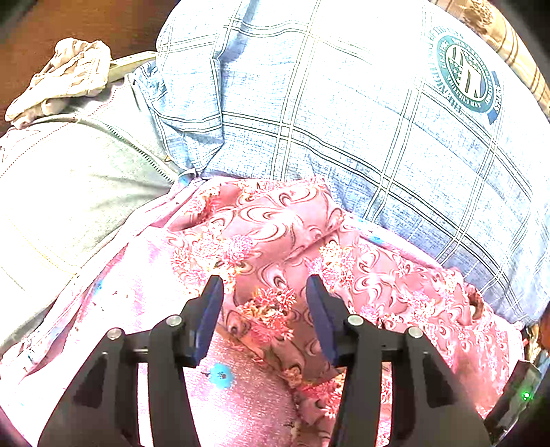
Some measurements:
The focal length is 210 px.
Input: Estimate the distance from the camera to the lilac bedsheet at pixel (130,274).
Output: 15.3 cm
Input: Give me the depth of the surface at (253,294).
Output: 16.1 cm
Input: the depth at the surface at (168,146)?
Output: 27.0 cm
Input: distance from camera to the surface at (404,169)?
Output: 22.8 cm
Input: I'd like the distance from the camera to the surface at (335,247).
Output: 20.6 cm
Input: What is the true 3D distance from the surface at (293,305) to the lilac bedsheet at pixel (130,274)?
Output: 14.2 cm
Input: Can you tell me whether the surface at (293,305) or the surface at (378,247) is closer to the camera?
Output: the surface at (293,305)
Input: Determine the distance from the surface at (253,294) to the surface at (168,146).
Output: 24.4 cm
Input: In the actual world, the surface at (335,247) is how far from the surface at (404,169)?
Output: 14.7 cm
